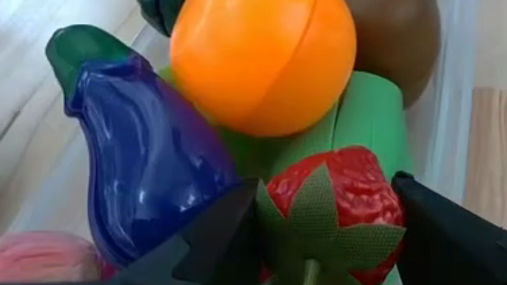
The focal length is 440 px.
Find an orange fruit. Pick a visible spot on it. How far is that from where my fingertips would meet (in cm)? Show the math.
Where the fingertips would meet: pixel (324, 197), depth ≈ 11.0 cm
Orange fruit: pixel (262, 38), depth ≈ 10.7 cm
Forward = object depth - fingertip depth = 10.7 - 11.0 = -0.3 cm
Right of the fingertips ≈ -1.5 cm
Down from the fingertips ≈ -3.9 cm
Distance = sqrt(forward^2 + right^2 + down^2) = sqrt((-0.3)^2 + (-1.5)^2 + (-3.9)^2) = 4.2 cm
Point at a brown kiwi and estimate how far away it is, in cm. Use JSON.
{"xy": [389, 8], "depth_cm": 14.2}
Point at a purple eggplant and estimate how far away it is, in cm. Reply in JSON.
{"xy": [146, 156], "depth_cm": 9.8}
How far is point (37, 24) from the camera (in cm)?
29.1
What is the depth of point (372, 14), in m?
0.141
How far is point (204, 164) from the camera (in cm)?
10.1
